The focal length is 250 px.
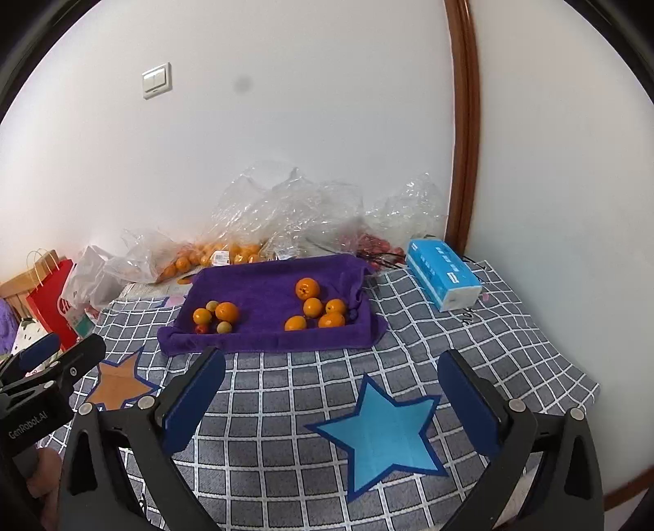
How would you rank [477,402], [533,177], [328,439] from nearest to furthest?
[477,402] < [328,439] < [533,177]

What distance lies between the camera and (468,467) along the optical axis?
0.645 ft

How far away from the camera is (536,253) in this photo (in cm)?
40.3

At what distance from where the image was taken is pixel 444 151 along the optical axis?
1.906 feet

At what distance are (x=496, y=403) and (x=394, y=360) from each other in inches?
11.11

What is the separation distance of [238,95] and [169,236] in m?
0.427

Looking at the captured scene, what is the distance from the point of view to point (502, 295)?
1.454 ft

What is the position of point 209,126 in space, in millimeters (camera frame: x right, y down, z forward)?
(-296, -365, 475)

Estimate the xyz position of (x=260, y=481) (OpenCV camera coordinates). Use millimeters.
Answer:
(-80, 225, 203)

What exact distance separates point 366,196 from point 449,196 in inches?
10.04

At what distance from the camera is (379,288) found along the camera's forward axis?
477mm

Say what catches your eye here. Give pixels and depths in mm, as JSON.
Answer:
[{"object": "purple towel", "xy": [266, 281], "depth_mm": 509}]

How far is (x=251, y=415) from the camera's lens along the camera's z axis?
0.907 feet

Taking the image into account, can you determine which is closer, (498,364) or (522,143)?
(498,364)

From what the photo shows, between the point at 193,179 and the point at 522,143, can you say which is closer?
the point at 522,143

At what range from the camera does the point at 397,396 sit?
292 mm

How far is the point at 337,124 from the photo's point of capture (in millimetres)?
522

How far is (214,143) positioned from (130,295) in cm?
43.4
